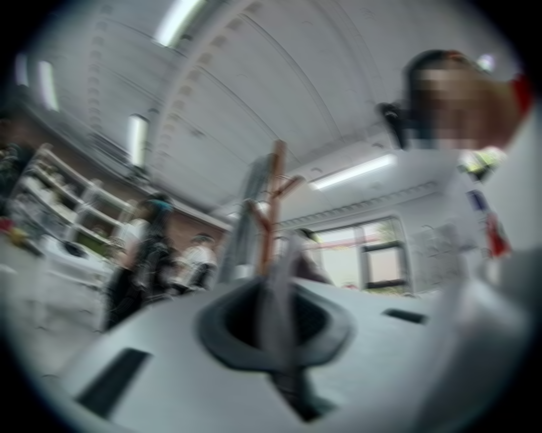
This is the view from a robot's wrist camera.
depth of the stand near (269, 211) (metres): 0.36
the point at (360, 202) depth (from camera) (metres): 2.70
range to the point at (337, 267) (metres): 2.87
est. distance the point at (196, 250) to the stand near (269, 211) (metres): 1.82
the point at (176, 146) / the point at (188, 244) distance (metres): 2.57
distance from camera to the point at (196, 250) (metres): 1.70
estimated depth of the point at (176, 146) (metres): 1.78
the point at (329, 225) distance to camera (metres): 3.21
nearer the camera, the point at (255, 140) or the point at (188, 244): point at (255, 140)
